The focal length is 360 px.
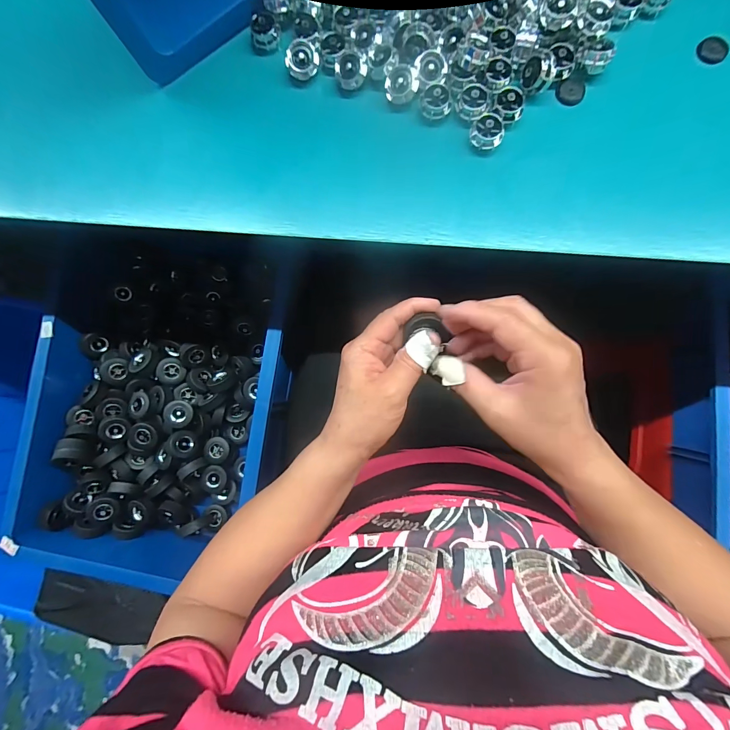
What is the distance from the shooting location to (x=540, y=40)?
0.28 metres

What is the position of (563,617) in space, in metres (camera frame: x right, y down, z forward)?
(0.102, 0.130, 0.182)

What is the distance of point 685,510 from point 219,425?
0.62 metres

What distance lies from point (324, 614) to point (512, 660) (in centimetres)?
9.7

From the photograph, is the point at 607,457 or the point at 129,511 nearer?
the point at 607,457

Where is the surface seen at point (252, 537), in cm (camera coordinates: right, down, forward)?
(-9.1, 14.1, 29.0)

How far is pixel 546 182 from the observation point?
0.28 meters

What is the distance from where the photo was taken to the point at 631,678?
15.6cm

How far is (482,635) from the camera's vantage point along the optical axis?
0.592ft

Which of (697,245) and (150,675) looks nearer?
(150,675)

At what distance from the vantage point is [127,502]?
0.48 metres

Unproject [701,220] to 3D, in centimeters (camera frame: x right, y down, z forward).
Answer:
(25.1, -10.7, 26.5)

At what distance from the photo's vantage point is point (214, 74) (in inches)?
11.97

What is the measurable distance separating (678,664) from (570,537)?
3.36 inches

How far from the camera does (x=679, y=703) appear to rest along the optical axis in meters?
0.15

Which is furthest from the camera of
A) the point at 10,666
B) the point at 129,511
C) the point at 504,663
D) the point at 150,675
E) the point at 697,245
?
the point at 10,666

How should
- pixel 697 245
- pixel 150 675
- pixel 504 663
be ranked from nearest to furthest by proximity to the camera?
1. pixel 504 663
2. pixel 150 675
3. pixel 697 245

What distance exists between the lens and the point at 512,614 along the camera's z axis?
0.19 meters

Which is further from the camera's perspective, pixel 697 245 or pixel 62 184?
pixel 62 184

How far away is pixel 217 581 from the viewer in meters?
0.28

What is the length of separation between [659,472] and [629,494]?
0.36m

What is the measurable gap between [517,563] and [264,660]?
15.0 cm

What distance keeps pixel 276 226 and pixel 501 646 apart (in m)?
0.30
